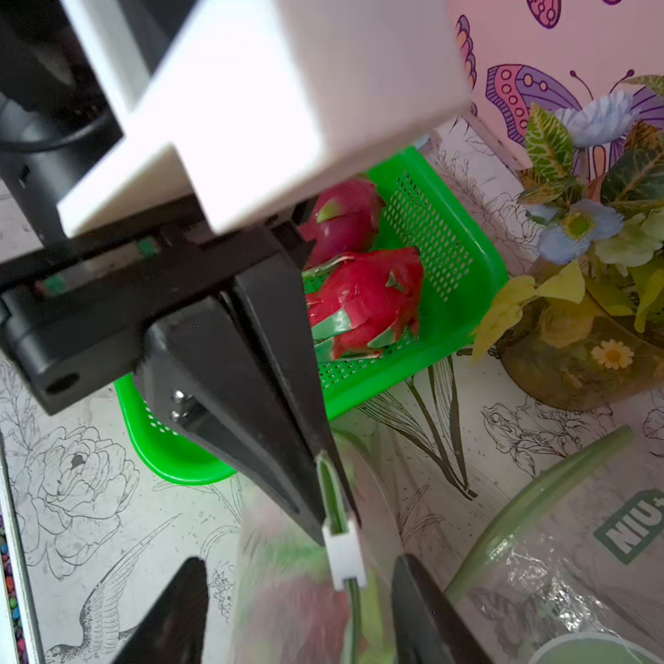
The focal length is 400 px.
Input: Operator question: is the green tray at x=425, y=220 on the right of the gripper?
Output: yes
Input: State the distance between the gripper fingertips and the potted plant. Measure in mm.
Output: 318
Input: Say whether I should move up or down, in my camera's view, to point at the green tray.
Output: up
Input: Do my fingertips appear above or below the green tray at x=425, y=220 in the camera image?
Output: below
